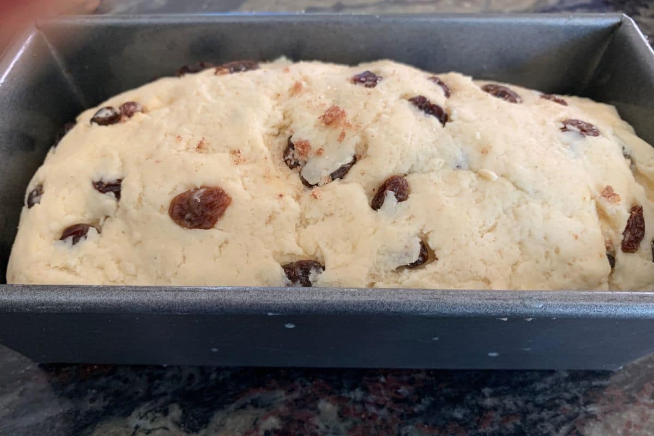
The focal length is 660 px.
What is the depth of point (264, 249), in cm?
19.4
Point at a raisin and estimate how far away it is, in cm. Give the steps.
Location: (199, 207)
Edges: (169, 215), (231, 199)
Span in the image = √((231 - 169)² + (215 - 199)²) = 64 px
Physical span ≈ 1.9 cm
Depth = focal length · physical span / span in the image = 660 · 1.9 / 64 = 19.6 cm
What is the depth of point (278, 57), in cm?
25.5
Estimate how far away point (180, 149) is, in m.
0.21
